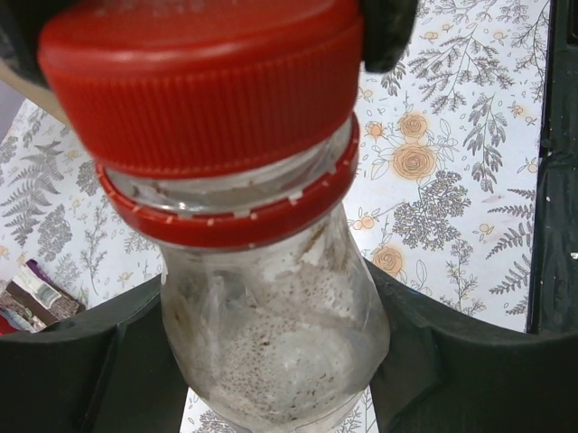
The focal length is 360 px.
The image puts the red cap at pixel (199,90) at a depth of 1.7 inches.
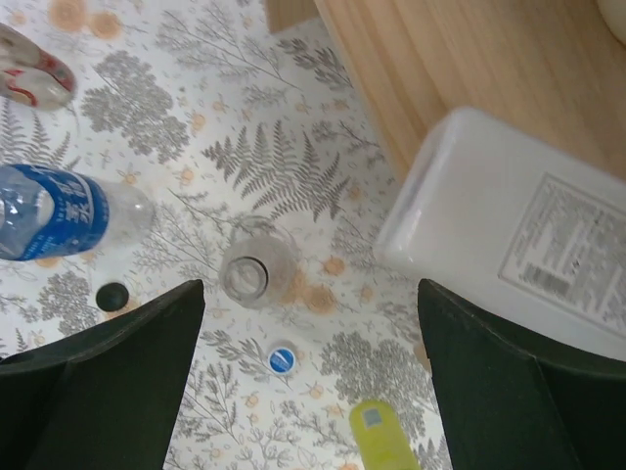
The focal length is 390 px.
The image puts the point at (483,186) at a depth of 6.1 inches.
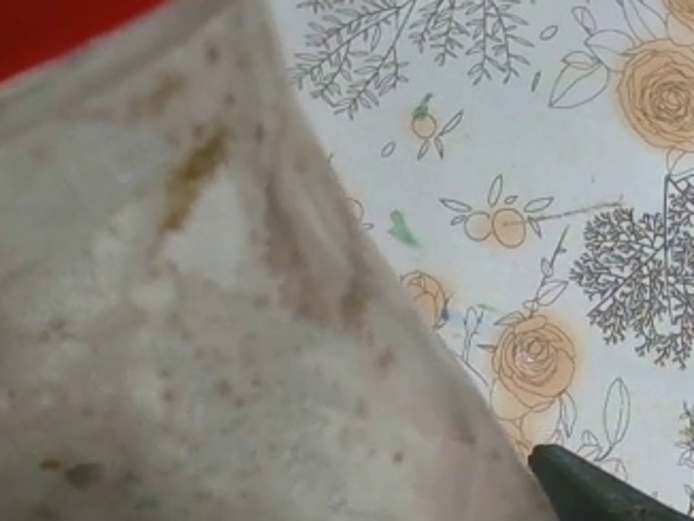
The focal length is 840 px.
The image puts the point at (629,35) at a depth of 11.7 inches.
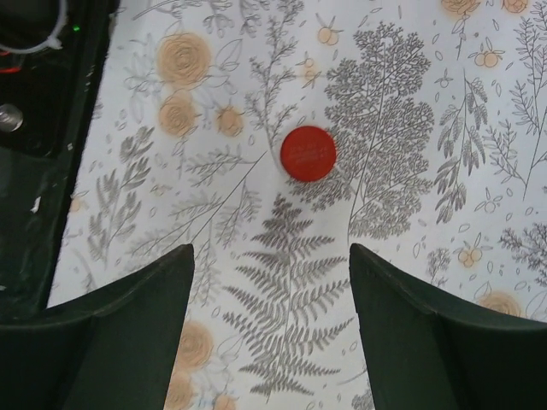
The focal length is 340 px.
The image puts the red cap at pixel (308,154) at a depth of 9.3 inches.
